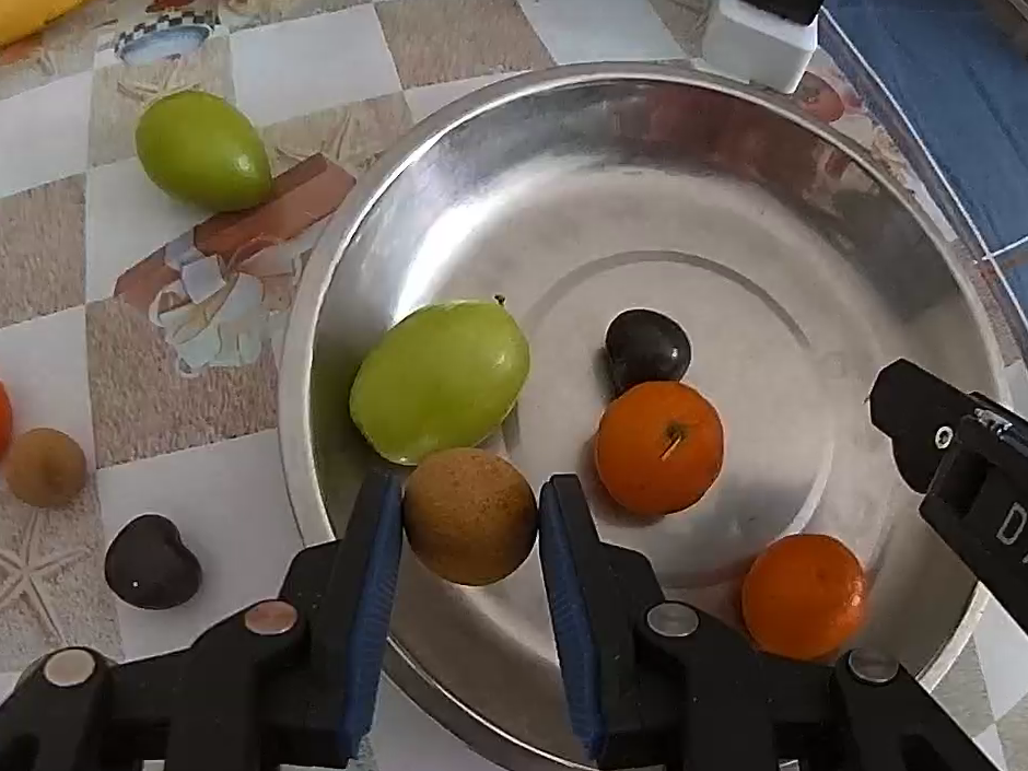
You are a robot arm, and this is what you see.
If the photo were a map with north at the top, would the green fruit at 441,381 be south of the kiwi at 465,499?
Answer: no
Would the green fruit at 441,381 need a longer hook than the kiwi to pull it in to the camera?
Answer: yes
